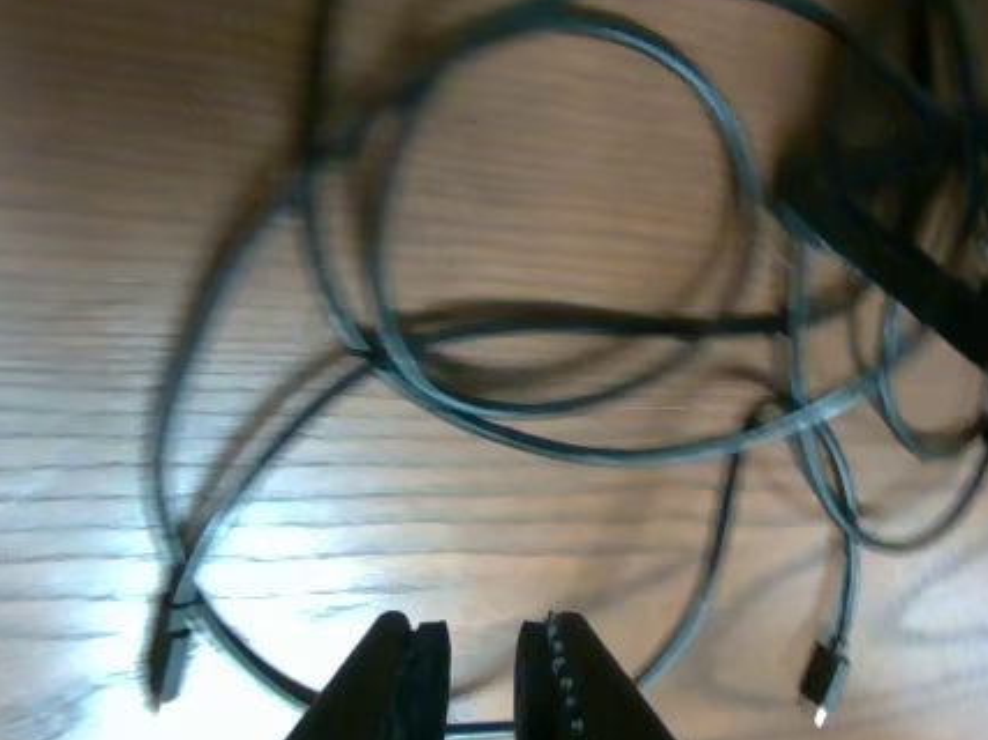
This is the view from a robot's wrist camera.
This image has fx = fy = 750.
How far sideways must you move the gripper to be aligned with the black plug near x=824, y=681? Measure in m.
Right 0.128 meters.

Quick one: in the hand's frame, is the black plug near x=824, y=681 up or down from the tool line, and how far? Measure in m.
Down 0.148 meters.

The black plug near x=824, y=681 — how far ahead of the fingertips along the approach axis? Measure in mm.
132 millimeters.

